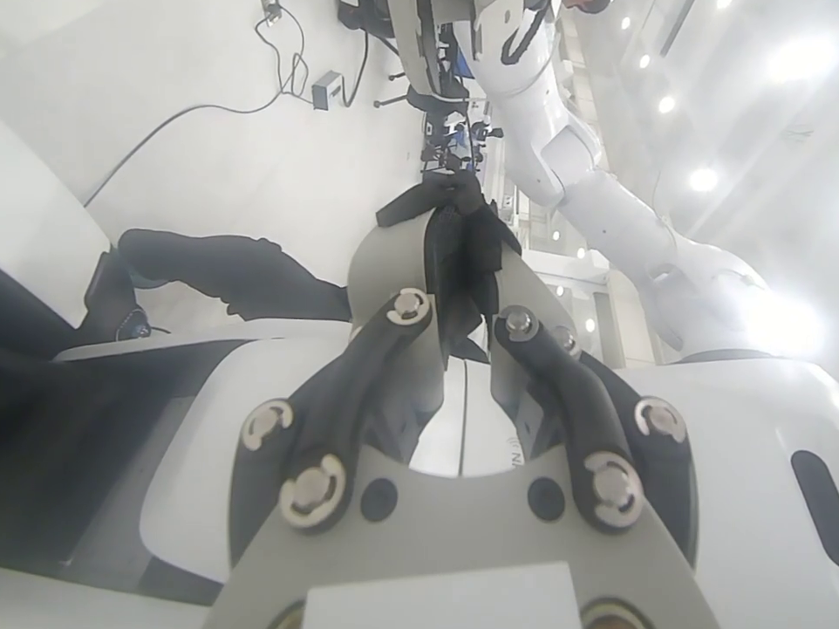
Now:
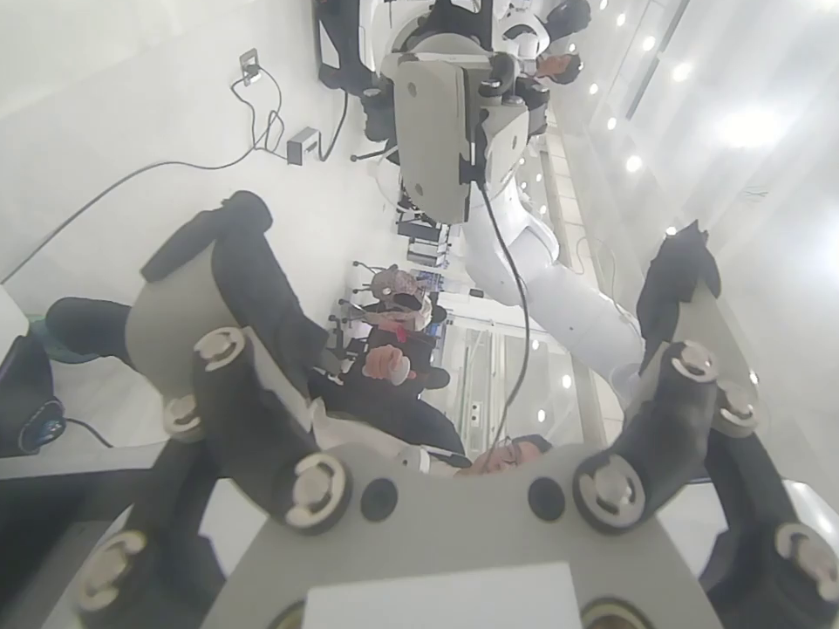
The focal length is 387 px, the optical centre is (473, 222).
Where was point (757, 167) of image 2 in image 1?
[802, 103]
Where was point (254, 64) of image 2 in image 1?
[275, 4]
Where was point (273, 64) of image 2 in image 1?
[293, 4]
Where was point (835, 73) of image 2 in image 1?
out of view
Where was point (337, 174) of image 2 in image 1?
[361, 120]
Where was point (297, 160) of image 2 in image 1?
[323, 105]
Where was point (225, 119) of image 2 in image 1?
[252, 61]
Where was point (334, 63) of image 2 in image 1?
[352, 0]
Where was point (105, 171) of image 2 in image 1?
[148, 113]
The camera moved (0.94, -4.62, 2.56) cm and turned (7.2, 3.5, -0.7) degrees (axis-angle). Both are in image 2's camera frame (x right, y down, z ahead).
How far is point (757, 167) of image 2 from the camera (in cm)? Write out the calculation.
Match in image 1: (802, 103)
Lens distortion: small
Corrected for the turn = (802, 103) rotated by (-7.2, -3.5, 0.7) degrees = (756, 162)
Disparity in y = 162 - 167 = -5 px, too small to triangulate
Depth ≈ 421.8 cm
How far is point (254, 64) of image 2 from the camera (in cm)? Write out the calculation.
Match in image 1: (275, 4)
Lens distortion: small
Corrected for the turn = (275, 4) rotated by (-7.2, -3.5, 0.7) degrees = (260, 56)
Disparity in y = 56 - 64 = -8 px, too small to triangulate
Depth ≈ 158.1 cm
